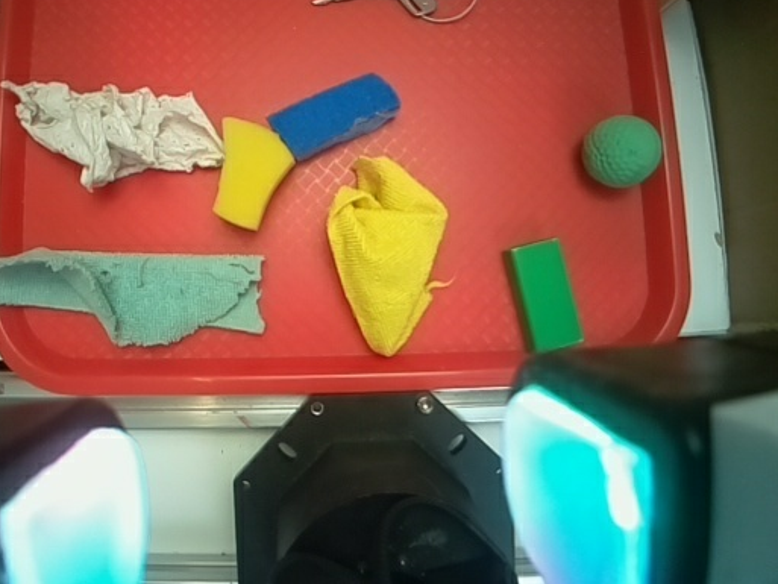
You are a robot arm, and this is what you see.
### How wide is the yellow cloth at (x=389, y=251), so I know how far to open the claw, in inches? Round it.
2 in.

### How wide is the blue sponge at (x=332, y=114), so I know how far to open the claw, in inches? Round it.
1 in.

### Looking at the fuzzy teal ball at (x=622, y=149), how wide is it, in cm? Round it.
4 cm.

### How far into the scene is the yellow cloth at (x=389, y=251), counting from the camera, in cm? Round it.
26 cm.

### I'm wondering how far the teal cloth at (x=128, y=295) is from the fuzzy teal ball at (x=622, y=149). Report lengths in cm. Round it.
29 cm.

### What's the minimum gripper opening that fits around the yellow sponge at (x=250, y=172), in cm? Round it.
3 cm.

